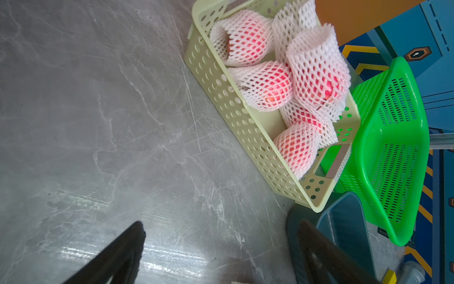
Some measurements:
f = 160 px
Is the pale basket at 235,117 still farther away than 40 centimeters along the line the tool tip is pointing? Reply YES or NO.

NO

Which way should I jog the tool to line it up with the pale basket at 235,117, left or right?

The answer is right.

